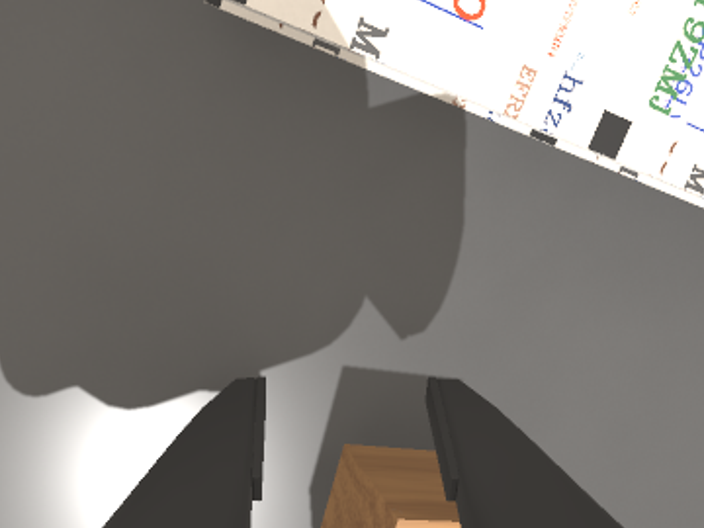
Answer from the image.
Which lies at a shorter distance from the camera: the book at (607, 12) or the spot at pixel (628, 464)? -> the book at (607, 12)
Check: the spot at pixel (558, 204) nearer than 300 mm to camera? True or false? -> true
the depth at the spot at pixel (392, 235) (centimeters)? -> 15.6 cm
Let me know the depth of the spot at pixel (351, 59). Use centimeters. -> 14.2 cm
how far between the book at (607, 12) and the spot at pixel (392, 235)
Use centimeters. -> 5.5 cm
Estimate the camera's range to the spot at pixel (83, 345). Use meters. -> 0.139 m
